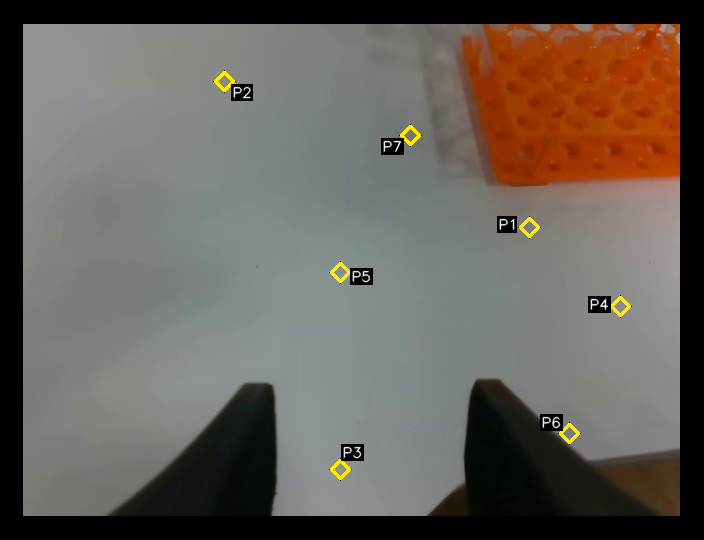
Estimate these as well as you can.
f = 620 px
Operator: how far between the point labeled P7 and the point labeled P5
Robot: approx 148 mm
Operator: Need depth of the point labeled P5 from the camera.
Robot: The depth is 437 mm.
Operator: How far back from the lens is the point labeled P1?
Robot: It's 475 mm away.
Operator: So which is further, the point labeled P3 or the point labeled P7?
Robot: the point labeled P7
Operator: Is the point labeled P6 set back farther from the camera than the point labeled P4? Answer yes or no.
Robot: No
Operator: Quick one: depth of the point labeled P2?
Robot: Looks like 528 mm.
